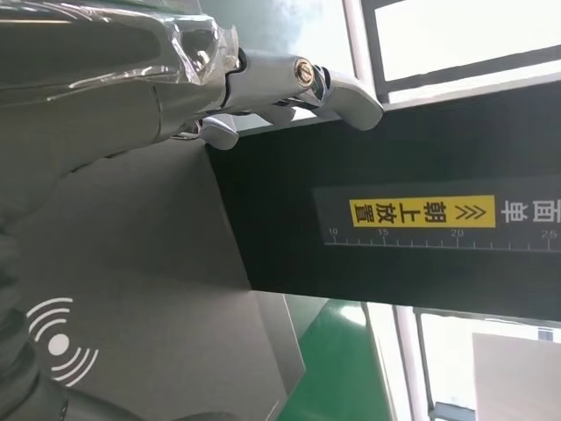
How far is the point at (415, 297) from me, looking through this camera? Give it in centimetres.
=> 24.8 cm
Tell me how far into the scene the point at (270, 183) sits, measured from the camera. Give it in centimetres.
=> 27.1 cm
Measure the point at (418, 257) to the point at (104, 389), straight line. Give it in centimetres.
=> 19.7 cm
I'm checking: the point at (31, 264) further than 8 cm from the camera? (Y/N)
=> Y
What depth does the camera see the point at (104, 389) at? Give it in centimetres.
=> 20.8 cm
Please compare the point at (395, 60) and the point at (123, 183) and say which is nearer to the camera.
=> the point at (123, 183)
